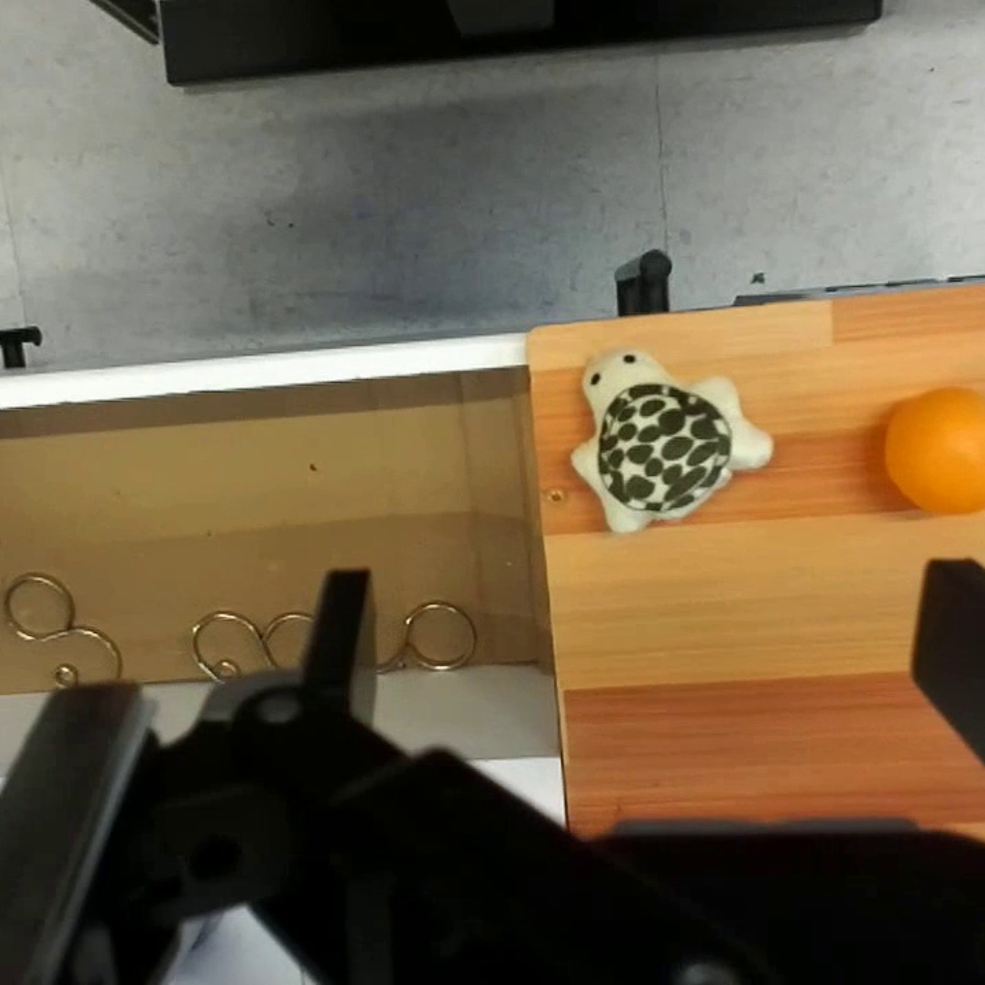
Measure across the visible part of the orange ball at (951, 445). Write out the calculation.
Real span ≈ 4.3 cm
Edge pixels: (941, 387), (964, 514)
Span in pixels = √((964 − 941)² + (514 − 387)²) = 129 px
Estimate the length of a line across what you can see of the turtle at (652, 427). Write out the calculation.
Real span ≈ 6.4 cm
Edge pixels: (604, 354), (703, 503)
Span in pixels = √((703 − 604)² + (503 − 354)²) = 179 px
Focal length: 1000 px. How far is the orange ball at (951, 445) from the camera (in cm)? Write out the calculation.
Depth = focal length × real span / span in pixels = 1000 × 4.3 / 129 = 33.3 cm
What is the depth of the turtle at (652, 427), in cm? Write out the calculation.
Depth = focal length × real span / span in pixels = 1000 × 6.4 / 179 = 35.8 cm
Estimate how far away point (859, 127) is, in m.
0.88
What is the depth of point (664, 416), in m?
0.35
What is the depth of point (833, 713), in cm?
38.2
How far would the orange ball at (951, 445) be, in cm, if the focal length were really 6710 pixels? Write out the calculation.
Depth = focal length × real span / span in pixels = 6710 × 4.3 / 129 = 223.7 cm
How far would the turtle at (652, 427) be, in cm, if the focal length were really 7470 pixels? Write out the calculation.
Depth = focal length × real span / span in pixels = 7470 × 6.4 / 179 = 267.1 cm
